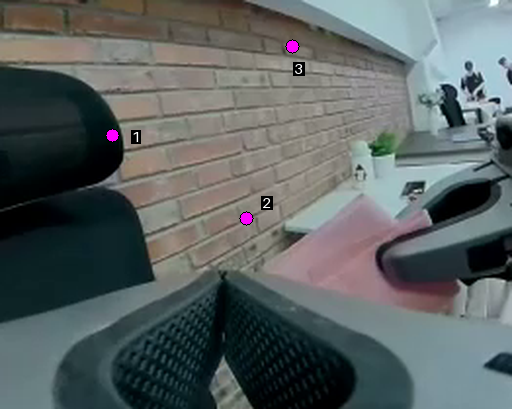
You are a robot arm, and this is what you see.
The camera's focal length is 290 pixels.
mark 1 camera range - 42 centimetres.
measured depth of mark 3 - 110 centimetres.
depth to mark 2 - 92 centimetres.
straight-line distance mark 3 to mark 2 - 73 centimetres.
